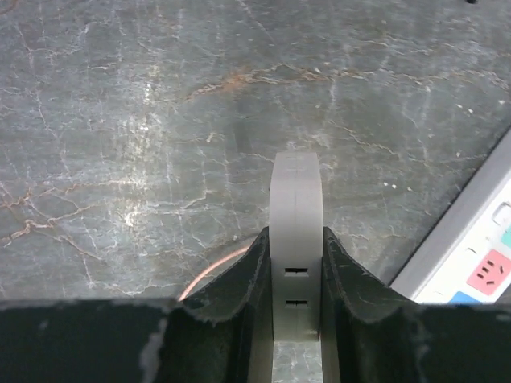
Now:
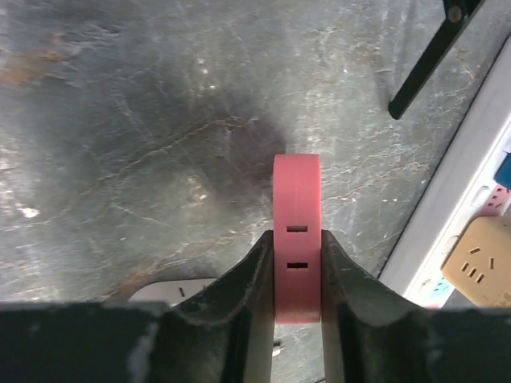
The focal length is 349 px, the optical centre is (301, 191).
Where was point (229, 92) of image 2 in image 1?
out of view
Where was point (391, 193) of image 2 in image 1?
[466, 100]
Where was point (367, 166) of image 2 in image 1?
[443, 55]
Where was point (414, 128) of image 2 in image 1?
[493, 31]
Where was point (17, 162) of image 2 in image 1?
out of view
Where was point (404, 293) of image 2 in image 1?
[475, 214]
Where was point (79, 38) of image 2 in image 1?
out of view
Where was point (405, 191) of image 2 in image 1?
[482, 105]
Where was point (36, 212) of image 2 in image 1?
out of view
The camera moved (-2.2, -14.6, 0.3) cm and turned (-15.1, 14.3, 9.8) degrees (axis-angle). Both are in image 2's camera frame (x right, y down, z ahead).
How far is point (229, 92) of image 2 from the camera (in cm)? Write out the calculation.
In image 1: out of view, so can't triangulate
Depth ~ 14.1 cm
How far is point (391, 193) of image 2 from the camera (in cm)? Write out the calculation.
In image 1: (466, 100)
Lens distortion: small
Without the rotation = (466, 100) rotated by (15.1, -14.3, -9.8) degrees = (356, -17)
Disparity in y = -17 - 193 = -210 px
Pixels from centre = -17 - 191 = -208 px
Depth = (focal length * move down - pixels from centre * move ahead) / disparity = (349 * (-14.6) - (-208) * 0.3) / (-210) = (-5095.4 - (-62.4)) / (-210) = -5033 / (-210) = 24.0 cm
